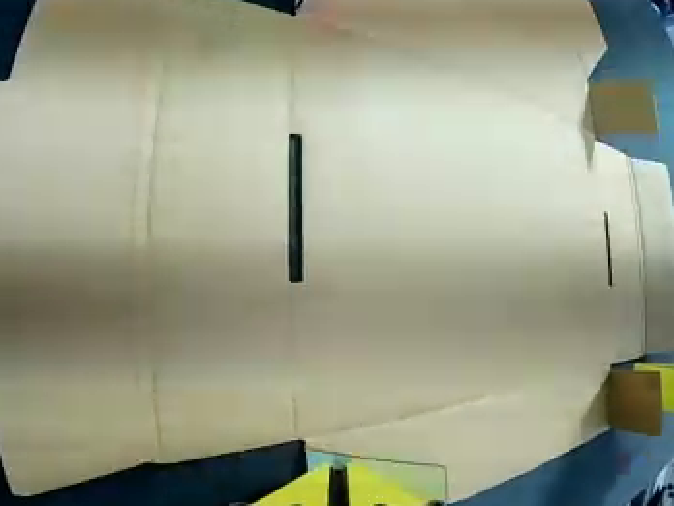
Operator: The flat box at (x=202, y=251) and point (x=376, y=2): how much farther off is the second one?
Robot: ~1.5 inches
